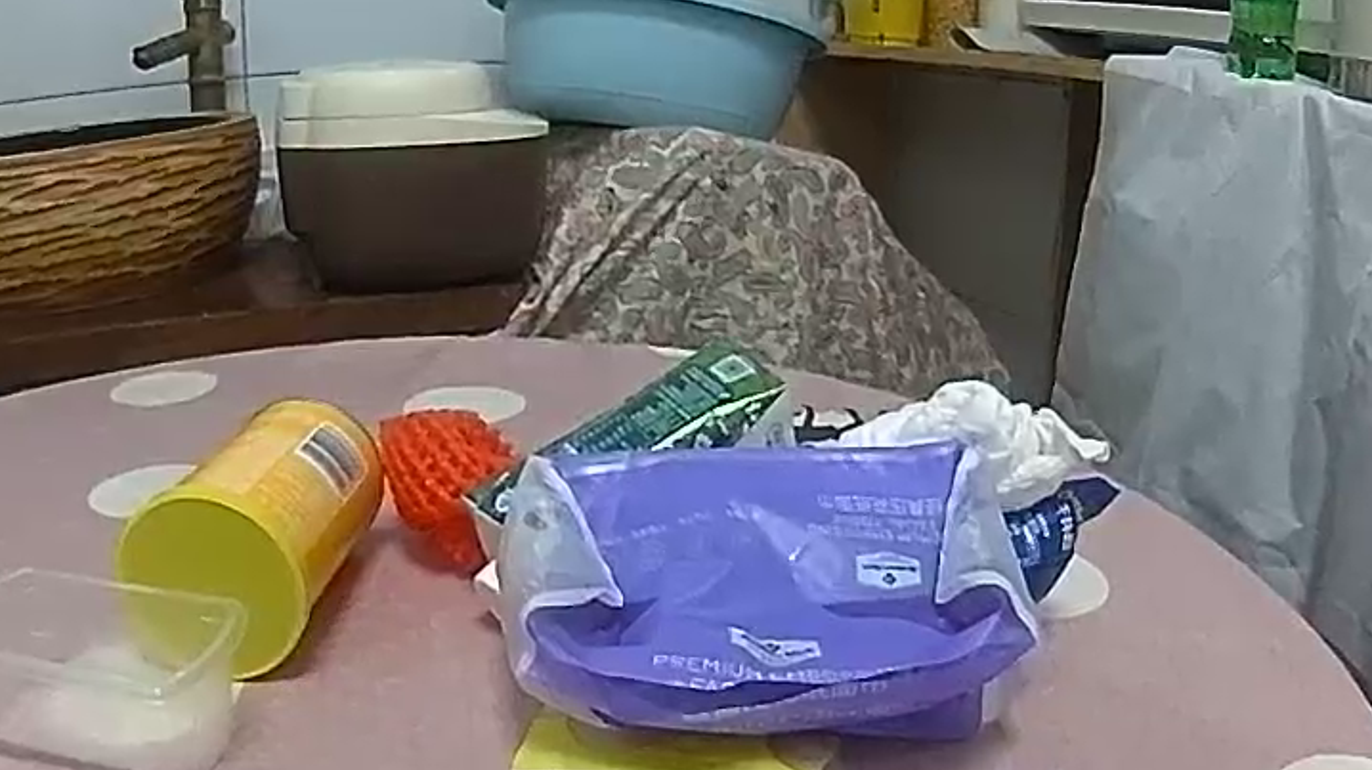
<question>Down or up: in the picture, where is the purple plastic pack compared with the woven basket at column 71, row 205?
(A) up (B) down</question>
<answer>(B) down</answer>
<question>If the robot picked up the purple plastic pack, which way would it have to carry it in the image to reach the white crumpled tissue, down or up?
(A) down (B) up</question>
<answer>(B) up</answer>
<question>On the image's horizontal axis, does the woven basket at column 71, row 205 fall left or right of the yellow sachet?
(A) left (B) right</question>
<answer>(A) left</answer>
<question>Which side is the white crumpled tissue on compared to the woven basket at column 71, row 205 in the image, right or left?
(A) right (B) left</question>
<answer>(A) right</answer>
